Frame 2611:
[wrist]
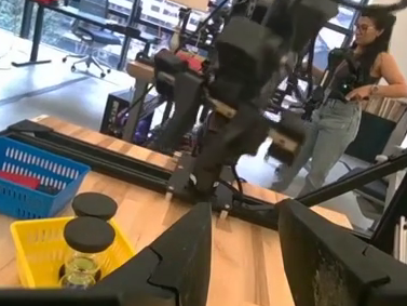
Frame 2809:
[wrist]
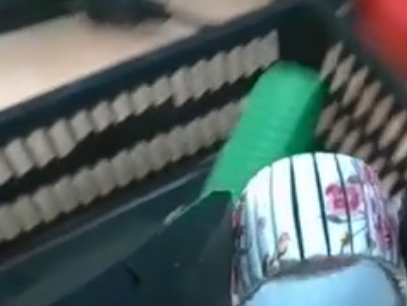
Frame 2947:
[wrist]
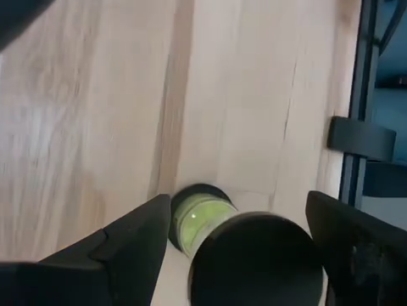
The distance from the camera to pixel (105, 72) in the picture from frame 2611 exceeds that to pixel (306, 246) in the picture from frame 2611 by 440.7 cm.
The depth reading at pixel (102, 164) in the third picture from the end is 66.3 cm.
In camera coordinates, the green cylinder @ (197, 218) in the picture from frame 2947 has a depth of 14.9 cm.
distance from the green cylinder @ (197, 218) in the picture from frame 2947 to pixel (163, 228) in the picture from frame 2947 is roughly 5.6 cm
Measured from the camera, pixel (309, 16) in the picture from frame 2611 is 33.9 cm away.
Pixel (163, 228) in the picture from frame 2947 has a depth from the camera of 9.5 cm.
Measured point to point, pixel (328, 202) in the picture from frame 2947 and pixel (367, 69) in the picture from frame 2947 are 18.1 cm apart.
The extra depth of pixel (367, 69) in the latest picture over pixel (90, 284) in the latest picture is 16.9 cm.
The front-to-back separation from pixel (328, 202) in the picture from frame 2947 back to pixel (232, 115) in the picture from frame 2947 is 10.1 cm.
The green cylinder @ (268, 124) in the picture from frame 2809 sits 17.1 cm from the camera.
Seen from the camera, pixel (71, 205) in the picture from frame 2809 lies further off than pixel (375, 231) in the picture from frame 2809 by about 10.1 cm.
